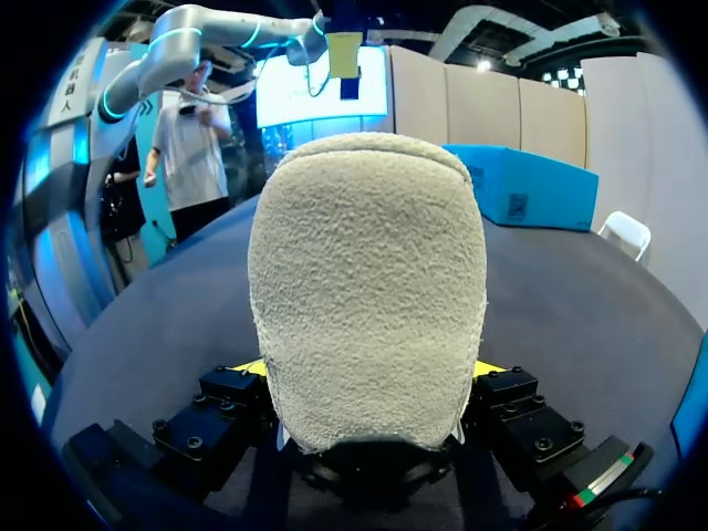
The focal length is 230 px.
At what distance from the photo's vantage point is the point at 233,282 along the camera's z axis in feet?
0.766

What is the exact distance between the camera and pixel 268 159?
1795 mm

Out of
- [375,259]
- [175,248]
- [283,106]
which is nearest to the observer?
[375,259]

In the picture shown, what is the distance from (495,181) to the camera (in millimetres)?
355

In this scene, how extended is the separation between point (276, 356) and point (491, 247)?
305mm

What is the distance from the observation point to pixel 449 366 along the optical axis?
5.7 centimetres

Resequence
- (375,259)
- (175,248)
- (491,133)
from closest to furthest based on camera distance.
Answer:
(375,259)
(175,248)
(491,133)

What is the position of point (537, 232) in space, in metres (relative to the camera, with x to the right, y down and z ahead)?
(0.304, -0.071, 0.342)

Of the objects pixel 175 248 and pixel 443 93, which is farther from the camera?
pixel 443 93

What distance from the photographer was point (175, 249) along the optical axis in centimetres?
35.0

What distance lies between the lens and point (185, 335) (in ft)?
0.513

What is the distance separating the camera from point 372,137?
54mm

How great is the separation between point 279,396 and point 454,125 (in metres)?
2.455

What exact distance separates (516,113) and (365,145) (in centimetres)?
267.9

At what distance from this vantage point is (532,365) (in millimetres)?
122

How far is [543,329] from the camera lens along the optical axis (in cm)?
14.9

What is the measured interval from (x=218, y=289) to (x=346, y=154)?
0.793 ft

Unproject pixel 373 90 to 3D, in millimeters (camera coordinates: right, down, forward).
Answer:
(25, -1413, 1410)

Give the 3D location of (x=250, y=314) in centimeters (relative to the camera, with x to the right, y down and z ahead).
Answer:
(-10.6, 3.8, 18.6)

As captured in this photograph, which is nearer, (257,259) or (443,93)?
(257,259)

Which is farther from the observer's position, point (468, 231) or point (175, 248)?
point (175, 248)

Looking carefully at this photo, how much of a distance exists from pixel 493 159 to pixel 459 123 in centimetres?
203.6

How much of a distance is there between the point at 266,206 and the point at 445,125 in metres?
2.388
